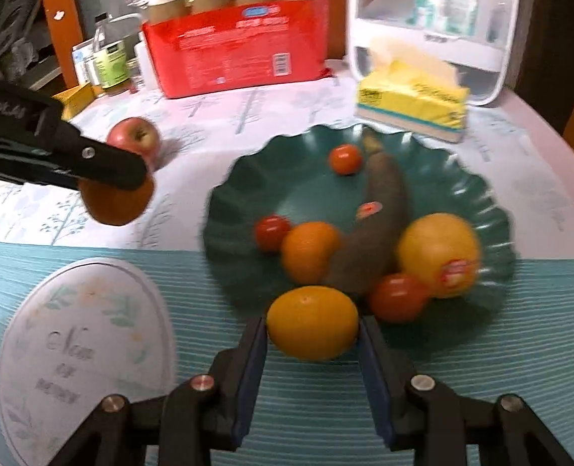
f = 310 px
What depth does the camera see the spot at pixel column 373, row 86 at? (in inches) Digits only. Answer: 12.9
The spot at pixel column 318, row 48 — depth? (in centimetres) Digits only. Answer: 42.2
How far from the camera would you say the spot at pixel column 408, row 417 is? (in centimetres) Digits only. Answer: 6.3
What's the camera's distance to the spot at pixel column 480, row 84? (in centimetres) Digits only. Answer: 36.9
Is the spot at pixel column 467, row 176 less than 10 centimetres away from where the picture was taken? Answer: no
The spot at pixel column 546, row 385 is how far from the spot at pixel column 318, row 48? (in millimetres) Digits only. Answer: 508
